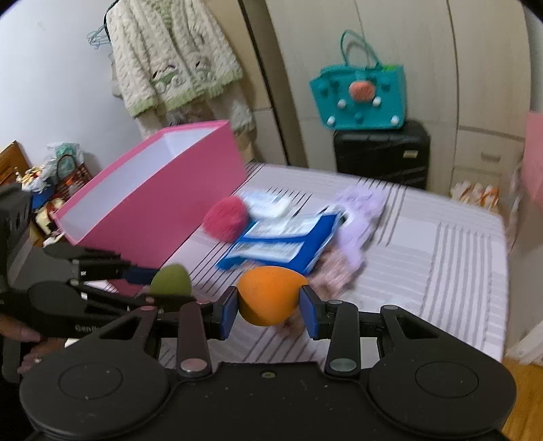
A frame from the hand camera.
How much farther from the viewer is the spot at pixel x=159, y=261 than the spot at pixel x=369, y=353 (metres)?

It's 0.138 meters farther away.

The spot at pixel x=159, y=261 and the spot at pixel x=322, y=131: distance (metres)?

I get 0.921 meters.

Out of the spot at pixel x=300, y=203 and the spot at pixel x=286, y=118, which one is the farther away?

Farther: the spot at pixel x=286, y=118

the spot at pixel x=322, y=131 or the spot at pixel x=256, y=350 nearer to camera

Closer: the spot at pixel x=256, y=350

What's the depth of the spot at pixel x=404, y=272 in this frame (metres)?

The camera is 0.218 meters from the spot at pixel x=404, y=272.

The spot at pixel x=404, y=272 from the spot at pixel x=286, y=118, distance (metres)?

~1.047 meters

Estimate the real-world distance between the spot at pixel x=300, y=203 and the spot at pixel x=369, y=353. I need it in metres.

Roughly 0.216 meters in a straight line.

